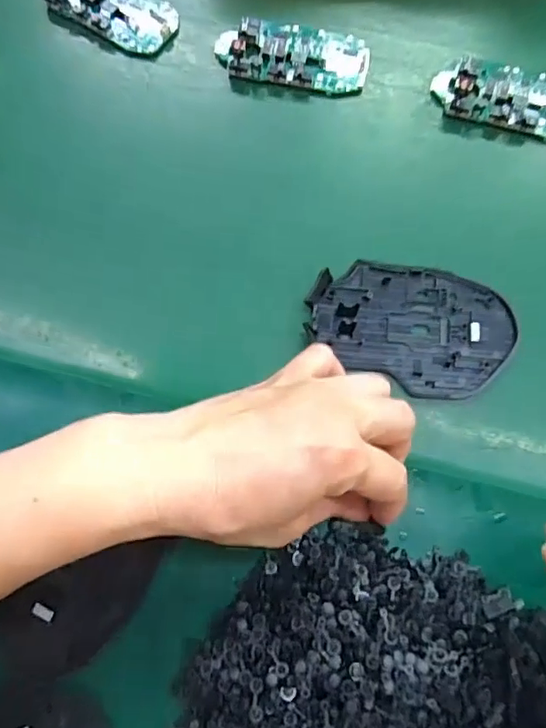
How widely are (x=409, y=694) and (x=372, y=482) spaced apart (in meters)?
0.096

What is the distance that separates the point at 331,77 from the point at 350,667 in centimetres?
33.5

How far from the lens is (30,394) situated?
0.290 meters

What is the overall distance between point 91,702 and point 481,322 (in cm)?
27.8

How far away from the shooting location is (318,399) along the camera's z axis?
0.724ft

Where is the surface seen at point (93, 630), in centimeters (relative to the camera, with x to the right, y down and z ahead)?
(-8.6, 12.8, 26.0)

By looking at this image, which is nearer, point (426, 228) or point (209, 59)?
point (209, 59)

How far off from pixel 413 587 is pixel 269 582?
69mm

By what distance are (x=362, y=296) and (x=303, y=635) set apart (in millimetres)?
178

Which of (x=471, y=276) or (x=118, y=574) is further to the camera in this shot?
(x=471, y=276)

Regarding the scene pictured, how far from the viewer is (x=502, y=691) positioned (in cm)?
24.4

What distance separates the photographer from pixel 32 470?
0.197m

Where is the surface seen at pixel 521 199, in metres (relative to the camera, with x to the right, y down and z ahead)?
(0.239, -0.159, 0.521)

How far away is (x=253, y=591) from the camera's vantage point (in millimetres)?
262

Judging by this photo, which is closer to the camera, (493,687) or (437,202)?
(493,687)

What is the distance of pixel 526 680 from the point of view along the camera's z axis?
0.817 feet

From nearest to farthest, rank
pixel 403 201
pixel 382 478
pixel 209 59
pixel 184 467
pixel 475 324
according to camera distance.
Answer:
pixel 184 467 → pixel 382 478 → pixel 475 324 → pixel 209 59 → pixel 403 201

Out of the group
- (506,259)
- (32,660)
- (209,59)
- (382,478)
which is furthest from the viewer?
(506,259)

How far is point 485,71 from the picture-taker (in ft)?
1.131

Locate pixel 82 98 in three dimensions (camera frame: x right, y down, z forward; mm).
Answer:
(-239, -333, 680)

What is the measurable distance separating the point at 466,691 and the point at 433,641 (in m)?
0.025

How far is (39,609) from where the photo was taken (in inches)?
10.24

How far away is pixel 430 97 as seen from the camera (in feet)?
1.153
